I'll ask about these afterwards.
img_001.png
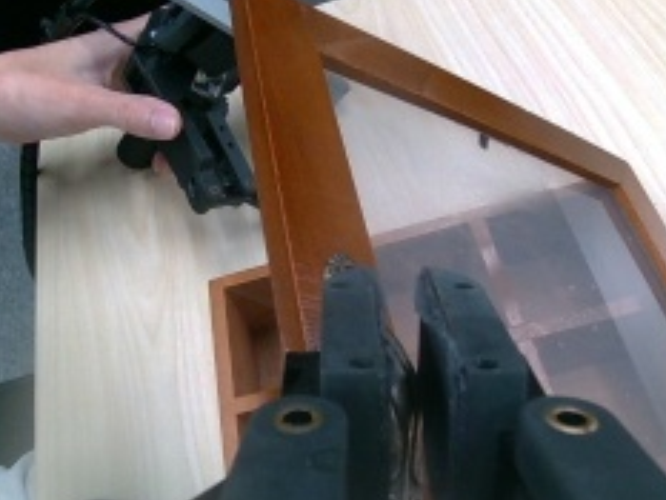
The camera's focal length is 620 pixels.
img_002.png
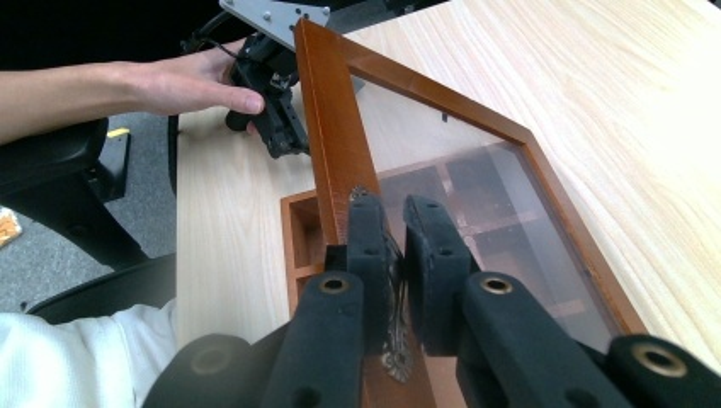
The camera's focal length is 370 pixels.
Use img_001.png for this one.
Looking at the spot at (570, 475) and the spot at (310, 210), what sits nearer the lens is the spot at (570, 475).
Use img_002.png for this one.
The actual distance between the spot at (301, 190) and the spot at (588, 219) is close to 0.252 m.
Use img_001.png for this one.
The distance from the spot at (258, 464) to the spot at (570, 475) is 0.031 m.
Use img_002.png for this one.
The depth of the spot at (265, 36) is 0.292 m.
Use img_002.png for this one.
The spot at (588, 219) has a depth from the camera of 0.299 m.
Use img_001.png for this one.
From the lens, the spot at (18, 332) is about 1.174 m away.
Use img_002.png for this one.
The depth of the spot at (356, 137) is 0.165 m.
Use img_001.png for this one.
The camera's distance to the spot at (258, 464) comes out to 0.062 m.
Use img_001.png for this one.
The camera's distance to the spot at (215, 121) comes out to 0.336 m.
